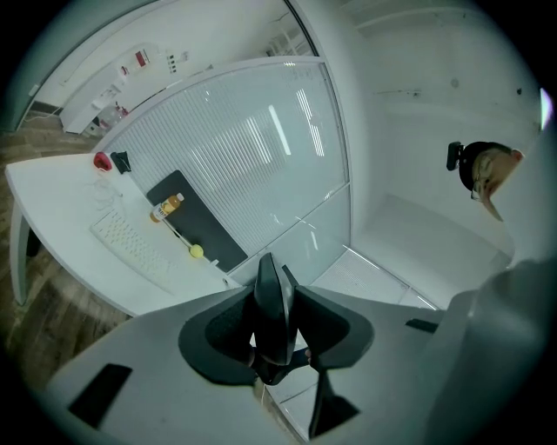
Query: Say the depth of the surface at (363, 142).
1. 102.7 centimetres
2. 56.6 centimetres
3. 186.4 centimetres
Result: 1.
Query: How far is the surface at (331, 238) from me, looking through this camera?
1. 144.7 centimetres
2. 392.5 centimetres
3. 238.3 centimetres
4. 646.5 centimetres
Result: 1.
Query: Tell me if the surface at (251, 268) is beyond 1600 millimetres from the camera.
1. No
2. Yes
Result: 1.
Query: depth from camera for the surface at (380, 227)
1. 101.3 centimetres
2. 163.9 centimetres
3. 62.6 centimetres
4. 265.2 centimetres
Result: 2.
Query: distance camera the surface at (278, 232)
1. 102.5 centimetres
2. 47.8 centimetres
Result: 1.
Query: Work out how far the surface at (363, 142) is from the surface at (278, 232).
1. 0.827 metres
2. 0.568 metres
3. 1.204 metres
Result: 3.
